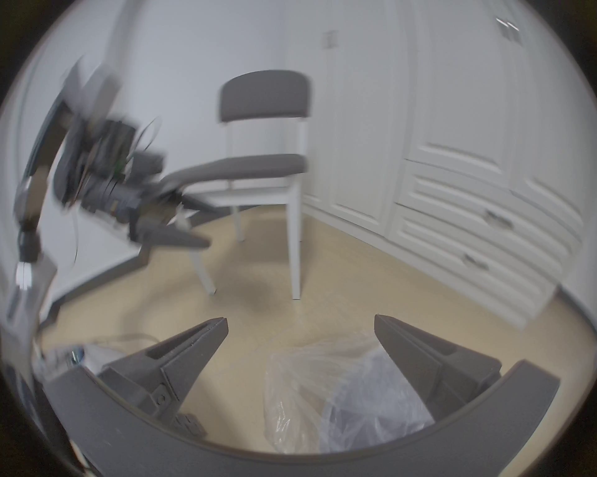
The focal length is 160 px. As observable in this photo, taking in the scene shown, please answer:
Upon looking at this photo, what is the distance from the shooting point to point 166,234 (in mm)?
118

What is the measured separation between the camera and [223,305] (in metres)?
0.524

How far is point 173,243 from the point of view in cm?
12.4

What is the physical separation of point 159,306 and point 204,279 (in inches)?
9.90

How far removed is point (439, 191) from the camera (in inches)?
17.69

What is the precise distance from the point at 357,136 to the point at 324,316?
75.5cm

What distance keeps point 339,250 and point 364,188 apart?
0.325m

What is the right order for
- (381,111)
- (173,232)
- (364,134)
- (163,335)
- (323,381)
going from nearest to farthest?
(173,232), (323,381), (163,335), (381,111), (364,134)

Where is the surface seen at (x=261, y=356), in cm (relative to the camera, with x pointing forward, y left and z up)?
(38.2, 10.2, -32.6)

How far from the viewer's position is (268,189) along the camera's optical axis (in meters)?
0.355

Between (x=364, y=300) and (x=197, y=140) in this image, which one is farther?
(x=197, y=140)

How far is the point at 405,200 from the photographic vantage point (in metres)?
0.571

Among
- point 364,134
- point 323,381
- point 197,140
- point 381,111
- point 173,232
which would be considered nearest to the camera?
point 173,232

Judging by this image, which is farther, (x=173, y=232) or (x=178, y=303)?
(x=178, y=303)

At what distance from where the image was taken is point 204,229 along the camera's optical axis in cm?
102.1

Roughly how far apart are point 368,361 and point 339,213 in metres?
0.732

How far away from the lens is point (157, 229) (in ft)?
0.371

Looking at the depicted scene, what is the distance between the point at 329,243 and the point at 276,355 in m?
0.596

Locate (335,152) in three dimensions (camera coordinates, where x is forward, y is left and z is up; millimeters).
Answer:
(760, -194, 445)

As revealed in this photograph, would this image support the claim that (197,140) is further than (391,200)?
Yes

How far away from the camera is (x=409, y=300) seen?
0.510m

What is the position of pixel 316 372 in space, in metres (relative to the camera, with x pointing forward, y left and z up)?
(0.341, -0.048, -0.346)

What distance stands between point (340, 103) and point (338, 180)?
390mm
